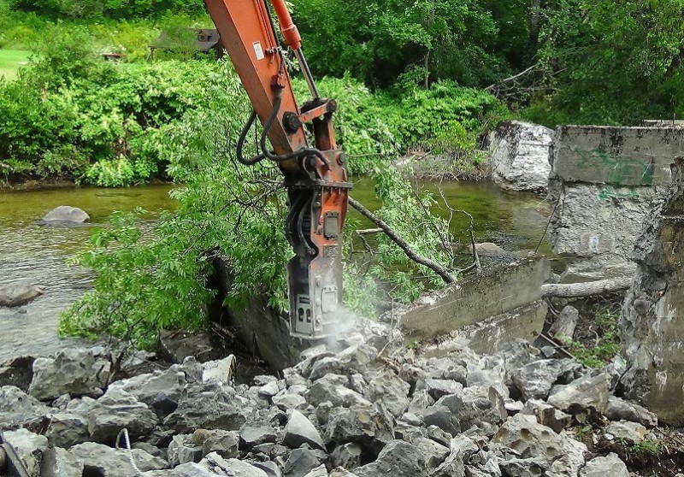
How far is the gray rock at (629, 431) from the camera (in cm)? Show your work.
Edges: (607, 426), (646, 435)
Real span: about 23.2 cm
Span in the image = sqrt((646 - 607)^2 + (435 - 426)^2) = 40 px
Focal length: about 670 px
Distance from the camera = focal length * real span / span in the image = 670 * 23.2 / 40 = 388.6 cm
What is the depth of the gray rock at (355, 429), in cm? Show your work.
Edges: (326, 426), (394, 426)
Real span: about 33.3 cm
Span in the image = 394 - 326 = 68 px
Distance from the camera = focal length * real span / span in the image = 670 * 33.3 / 68 = 328.1 cm
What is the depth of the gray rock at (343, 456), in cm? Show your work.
Edges: (329, 456), (361, 456)
Real span: about 15.0 cm
Span in the image = 361 - 329 = 32 px
Distance from the camera = focal length * real span / span in the image = 670 * 15.0 / 32 = 314.1 cm
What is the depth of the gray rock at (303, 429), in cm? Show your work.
Edges: (282, 442), (324, 442)
Real span: about 20.6 cm
Span in the image = 324 - 282 = 42 px
Distance from the camera = focal length * real span / span in the image = 670 * 20.6 / 42 = 328.6 cm
